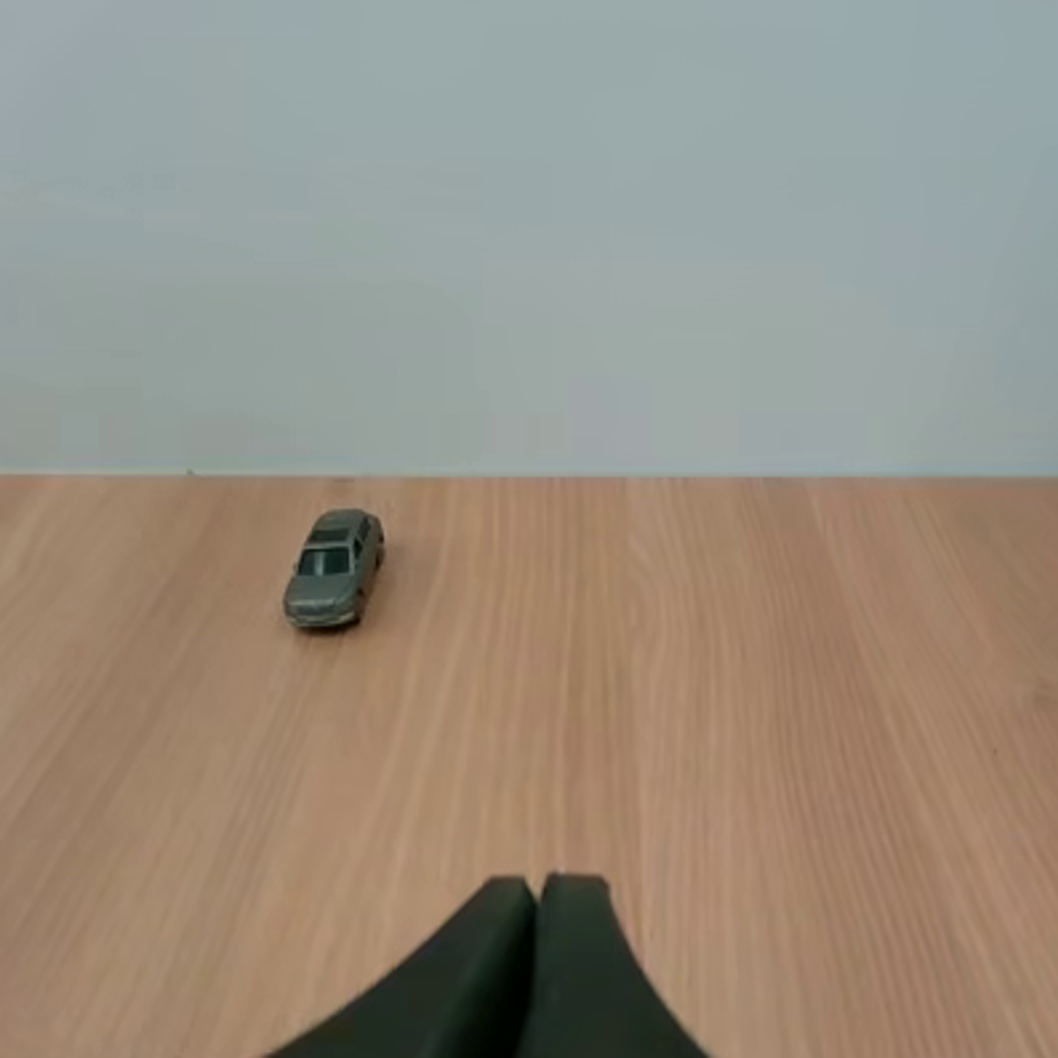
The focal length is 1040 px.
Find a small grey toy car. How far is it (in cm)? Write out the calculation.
Pixel: (329, 584)
Edges: (298, 556), (371, 584)
Apparent size = √((371 - 298)² + (584 - 556)²) = 78 px
Physical size ≈ 2.8 cm
Distance = focal length · physical size / apparent size = 1040 · 2.8 / 78 = 37.3 cm
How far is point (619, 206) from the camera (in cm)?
41.6
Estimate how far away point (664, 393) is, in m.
0.464
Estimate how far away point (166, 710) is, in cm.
33.8
